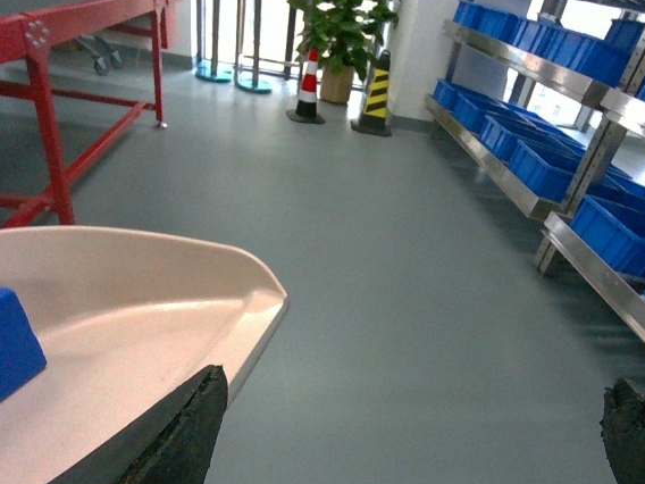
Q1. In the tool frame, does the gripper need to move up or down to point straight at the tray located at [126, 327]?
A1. down

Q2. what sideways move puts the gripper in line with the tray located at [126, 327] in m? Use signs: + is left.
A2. 0.152

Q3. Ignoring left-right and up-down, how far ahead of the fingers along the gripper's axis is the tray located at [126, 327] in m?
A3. 0.128

